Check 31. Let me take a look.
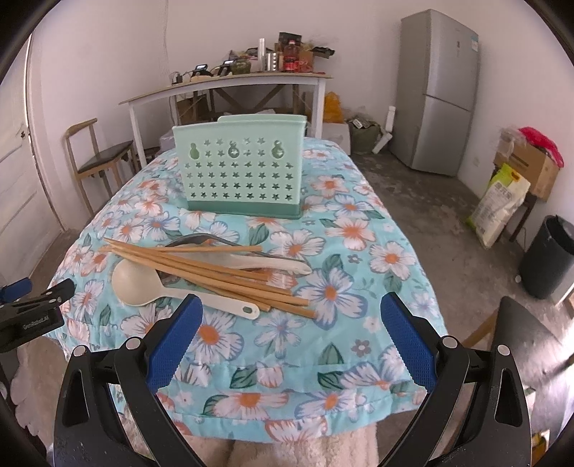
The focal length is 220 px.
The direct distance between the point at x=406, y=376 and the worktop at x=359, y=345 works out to 0.058 meters.
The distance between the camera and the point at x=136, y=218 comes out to 0.290 meters.
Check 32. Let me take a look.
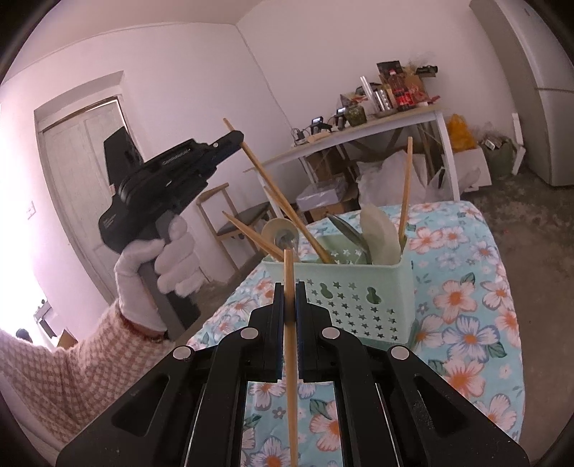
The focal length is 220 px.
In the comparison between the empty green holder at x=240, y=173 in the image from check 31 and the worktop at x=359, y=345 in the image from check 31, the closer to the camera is the worktop.
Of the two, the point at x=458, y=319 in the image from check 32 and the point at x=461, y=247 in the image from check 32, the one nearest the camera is the point at x=458, y=319 in the image from check 32.
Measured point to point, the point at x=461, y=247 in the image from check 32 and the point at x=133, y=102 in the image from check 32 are 2.093 meters apart.
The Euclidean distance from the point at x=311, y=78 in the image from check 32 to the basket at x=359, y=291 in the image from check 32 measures 2.379 meters.
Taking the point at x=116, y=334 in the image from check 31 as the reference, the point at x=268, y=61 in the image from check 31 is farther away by 0.898 meters.
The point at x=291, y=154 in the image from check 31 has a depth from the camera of 0.264 meters.
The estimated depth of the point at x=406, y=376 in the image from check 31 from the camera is 0.152 meters.
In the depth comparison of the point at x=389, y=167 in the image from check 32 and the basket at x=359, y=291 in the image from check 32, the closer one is the basket at x=359, y=291 in the image from check 32.
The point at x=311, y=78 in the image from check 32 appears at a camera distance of 1.871 meters.
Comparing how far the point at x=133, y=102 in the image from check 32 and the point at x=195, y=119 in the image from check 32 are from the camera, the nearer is the point at x=133, y=102 in the image from check 32.
